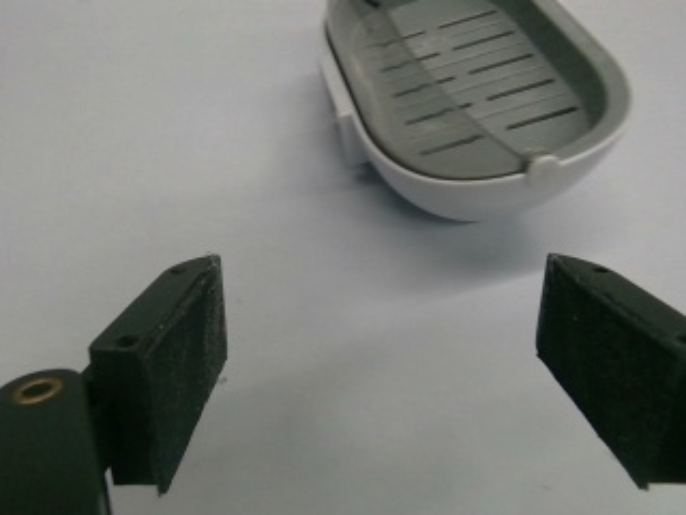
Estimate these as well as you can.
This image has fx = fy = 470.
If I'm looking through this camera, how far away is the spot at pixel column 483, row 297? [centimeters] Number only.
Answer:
16.1
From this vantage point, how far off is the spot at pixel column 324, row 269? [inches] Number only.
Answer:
6.3
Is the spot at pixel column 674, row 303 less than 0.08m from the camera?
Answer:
no
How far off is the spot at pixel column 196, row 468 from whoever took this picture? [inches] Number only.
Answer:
4.6
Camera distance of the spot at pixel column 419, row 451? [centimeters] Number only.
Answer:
12.7
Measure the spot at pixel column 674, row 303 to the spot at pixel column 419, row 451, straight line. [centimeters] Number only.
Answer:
11.5
